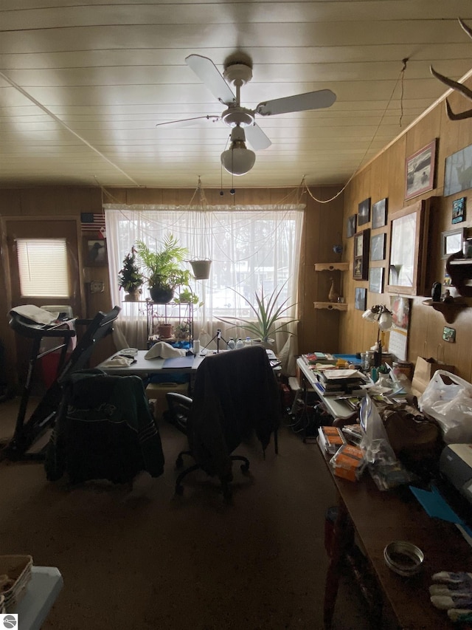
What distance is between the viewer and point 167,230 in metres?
3.54

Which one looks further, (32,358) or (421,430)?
(32,358)

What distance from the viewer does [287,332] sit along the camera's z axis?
139 inches

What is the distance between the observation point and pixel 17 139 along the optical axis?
2.34 meters

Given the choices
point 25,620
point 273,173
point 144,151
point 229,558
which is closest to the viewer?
point 25,620

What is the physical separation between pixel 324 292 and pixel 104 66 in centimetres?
285

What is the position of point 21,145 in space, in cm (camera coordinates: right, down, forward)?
(-174, -137, 246)

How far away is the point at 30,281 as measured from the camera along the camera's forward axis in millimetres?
3709

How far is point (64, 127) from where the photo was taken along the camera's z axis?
2.13m

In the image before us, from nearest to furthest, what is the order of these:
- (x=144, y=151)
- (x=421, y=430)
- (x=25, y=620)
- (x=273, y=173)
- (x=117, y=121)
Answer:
(x=25, y=620)
(x=421, y=430)
(x=117, y=121)
(x=144, y=151)
(x=273, y=173)

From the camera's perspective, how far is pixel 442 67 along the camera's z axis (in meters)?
1.48

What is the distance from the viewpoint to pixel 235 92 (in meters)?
1.67

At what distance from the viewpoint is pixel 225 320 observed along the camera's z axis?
3.65 metres

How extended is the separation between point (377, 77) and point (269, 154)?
1.15 metres

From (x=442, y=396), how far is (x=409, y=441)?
0.37 m

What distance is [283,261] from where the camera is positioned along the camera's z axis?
3.56m

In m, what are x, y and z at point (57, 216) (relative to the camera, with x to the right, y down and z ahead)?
(-2.09, -1.16, 3.56)

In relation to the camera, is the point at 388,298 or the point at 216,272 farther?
the point at 216,272

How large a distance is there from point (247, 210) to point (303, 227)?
677 millimetres

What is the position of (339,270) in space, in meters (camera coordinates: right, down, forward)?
(1.19, -0.51, 3.49)

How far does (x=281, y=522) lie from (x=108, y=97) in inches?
106

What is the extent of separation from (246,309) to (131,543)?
2483mm

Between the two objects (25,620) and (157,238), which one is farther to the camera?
(157,238)
